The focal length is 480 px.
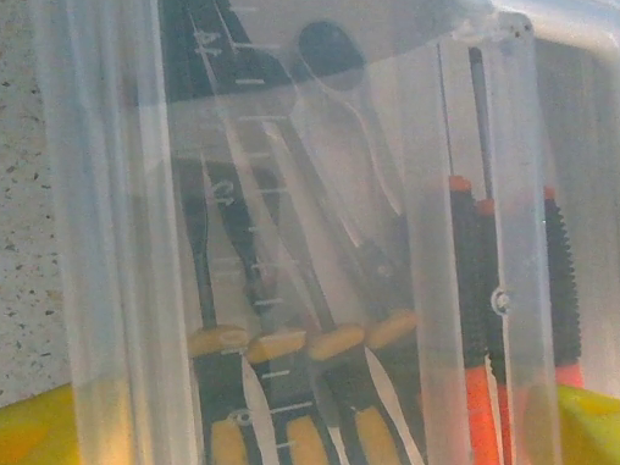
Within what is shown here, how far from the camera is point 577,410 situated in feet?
0.235

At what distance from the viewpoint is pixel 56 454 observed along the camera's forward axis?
2.47 inches

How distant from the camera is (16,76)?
0.164m

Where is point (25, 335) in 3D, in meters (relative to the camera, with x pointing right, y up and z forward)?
(-0.097, -0.035, 0.165)

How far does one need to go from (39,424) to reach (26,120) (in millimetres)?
132

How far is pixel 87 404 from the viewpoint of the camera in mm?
66

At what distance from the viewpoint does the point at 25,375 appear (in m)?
0.165

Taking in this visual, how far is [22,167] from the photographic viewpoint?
0.541 feet

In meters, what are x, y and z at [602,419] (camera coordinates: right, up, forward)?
(0.045, -0.028, 0.070)

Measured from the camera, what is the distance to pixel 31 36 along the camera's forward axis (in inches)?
6.52

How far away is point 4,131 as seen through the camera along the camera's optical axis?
164mm

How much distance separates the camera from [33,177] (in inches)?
6.53

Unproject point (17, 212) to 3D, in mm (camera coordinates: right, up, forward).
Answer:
(-99, 7, 165)
